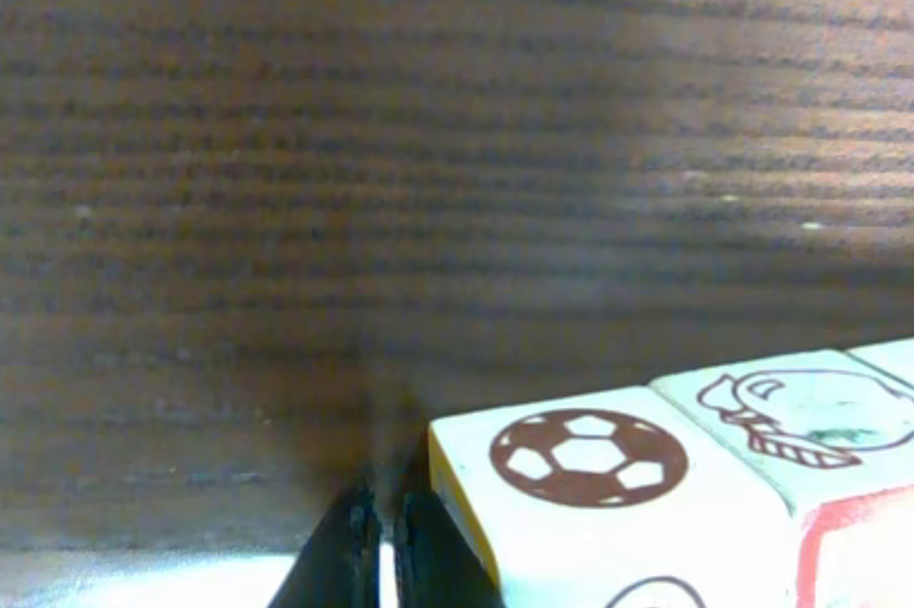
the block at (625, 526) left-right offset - 2.5 centimetres right
